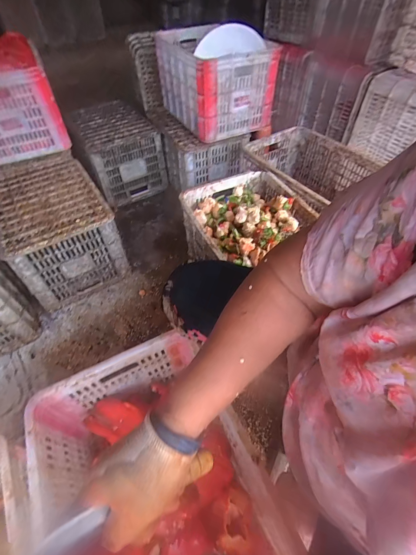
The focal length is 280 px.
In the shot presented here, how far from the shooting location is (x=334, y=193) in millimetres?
1289

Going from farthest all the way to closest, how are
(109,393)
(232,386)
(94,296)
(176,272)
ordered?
1. (94,296)
2. (109,393)
3. (176,272)
4. (232,386)

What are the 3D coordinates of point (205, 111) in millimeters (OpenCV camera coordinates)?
(-11, -656, 1117)

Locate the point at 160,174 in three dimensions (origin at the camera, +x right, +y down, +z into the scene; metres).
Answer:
(-0.240, -0.519, 1.425)

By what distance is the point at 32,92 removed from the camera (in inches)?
39.65

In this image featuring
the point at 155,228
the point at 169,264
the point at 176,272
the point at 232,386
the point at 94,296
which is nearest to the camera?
the point at 232,386

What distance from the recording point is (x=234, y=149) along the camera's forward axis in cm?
127.0

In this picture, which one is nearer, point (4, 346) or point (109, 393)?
point (109, 393)

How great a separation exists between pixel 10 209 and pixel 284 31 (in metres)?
1.45

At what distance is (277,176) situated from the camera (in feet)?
3.41

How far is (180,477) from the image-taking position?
24.1cm

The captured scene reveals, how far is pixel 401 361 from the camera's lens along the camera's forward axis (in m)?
0.18

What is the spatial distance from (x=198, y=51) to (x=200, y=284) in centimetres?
113.8

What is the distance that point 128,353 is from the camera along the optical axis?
0.62 meters

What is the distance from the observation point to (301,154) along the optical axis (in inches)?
53.55

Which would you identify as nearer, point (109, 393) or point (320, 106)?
point (109, 393)

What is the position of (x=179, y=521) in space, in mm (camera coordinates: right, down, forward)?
(-57, 492, 569)

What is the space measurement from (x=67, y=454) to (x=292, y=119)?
5.180ft

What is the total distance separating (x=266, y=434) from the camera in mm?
766

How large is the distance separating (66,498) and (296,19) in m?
1.83

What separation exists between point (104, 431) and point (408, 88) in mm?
1428

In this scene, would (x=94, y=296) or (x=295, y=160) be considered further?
(x=295, y=160)

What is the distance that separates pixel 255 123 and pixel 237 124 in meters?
0.09
